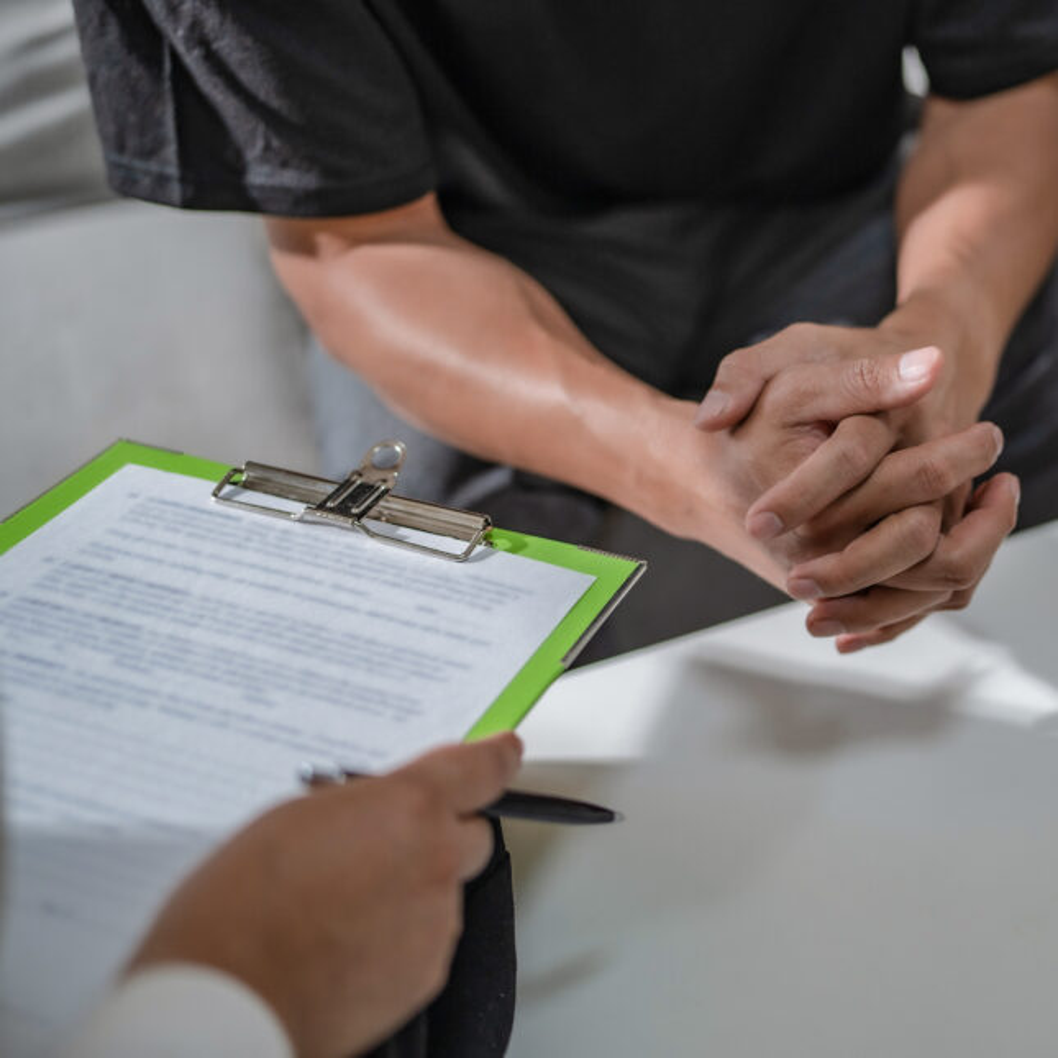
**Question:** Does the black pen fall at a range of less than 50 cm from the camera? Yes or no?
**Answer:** No.

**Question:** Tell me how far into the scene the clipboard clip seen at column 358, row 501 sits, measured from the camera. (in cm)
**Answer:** Approximately 82.5 cm.

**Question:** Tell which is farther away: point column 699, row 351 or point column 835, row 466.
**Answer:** Point column 699, row 351.

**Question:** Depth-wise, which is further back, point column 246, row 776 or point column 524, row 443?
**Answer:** Point column 524, row 443.

